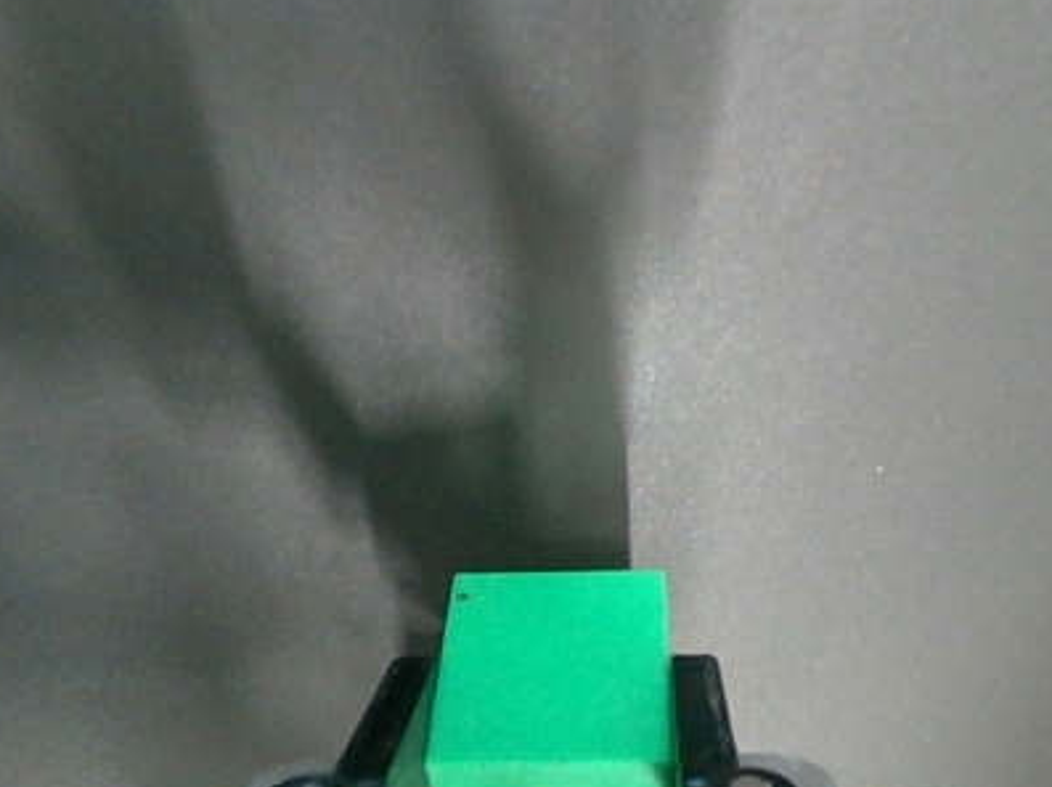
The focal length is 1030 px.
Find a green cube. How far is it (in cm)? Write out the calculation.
Pixel: (549, 759)
Edges: (429, 730), (670, 726)
Size in pixels = √((670 - 429)² + (730 - 726)²) = 241 px
Physical size ≈ 3.3 cm
Depth = focal length × physical size / size in pixels = 1030 × 3.3 / 241 = 14.1 cm
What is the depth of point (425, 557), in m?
0.185
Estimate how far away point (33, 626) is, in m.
0.180
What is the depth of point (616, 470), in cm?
18.0
